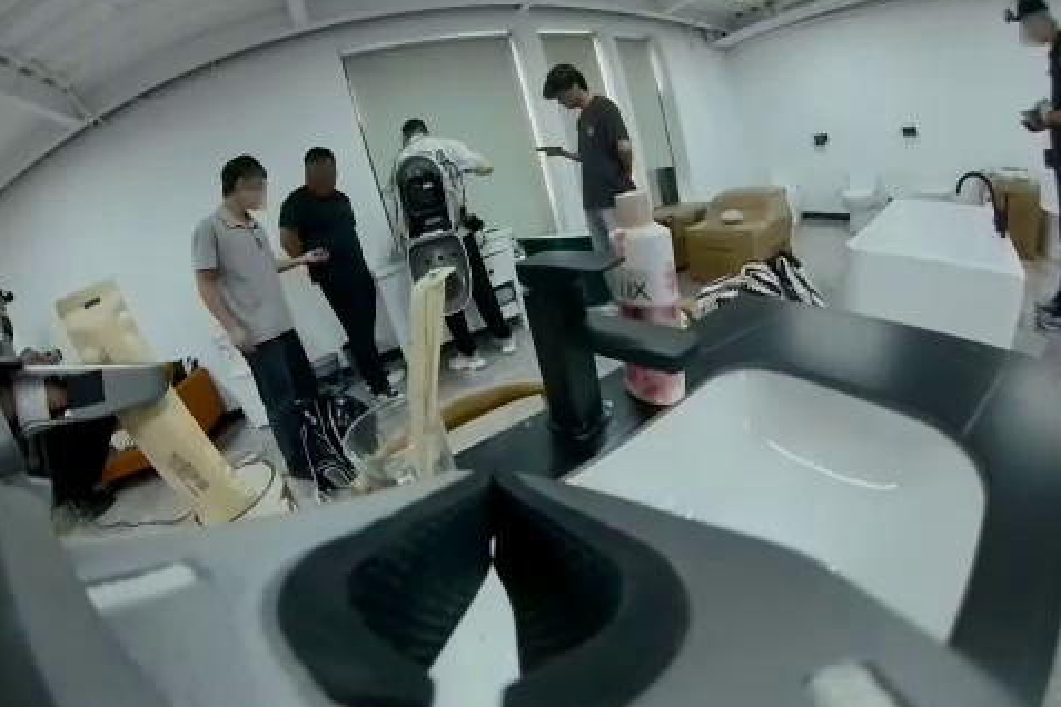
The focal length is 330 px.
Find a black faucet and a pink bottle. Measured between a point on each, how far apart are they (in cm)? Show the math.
Black faucet: at (570, 339), depth ≈ 28.7 cm
Pink bottle: at (643, 283), depth ≈ 28.6 cm
Gap in the image plane ≈ 8.4 cm
Depth gap = 28.7 - 28.6 = 0.1 cm
Straight-line distance = sqrt(gap in the image plane^2 + depth gap^2) = sqrt(8.4^2 + 0.1^2) = 8.4 cm
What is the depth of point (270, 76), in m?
1.98
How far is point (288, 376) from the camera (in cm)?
143.7
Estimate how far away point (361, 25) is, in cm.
214.6
